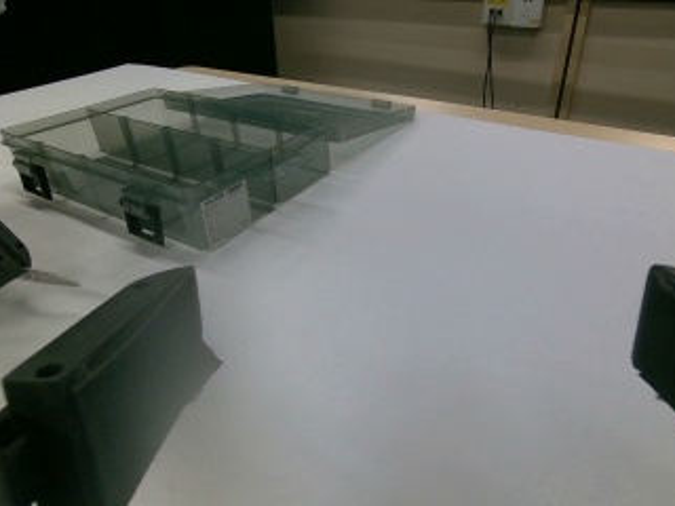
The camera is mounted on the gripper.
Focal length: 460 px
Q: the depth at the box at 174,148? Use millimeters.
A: Depth: 340 millimeters.
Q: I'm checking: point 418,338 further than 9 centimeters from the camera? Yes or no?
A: Yes.
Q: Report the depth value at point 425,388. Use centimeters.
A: Approximately 17.9 centimeters.
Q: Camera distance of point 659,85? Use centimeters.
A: 124.0 centimeters from the camera.
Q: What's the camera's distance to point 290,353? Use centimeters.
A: I'd estimate 20.2 centimeters.
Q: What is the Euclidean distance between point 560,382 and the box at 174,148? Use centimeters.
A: Approximately 29.2 centimeters.
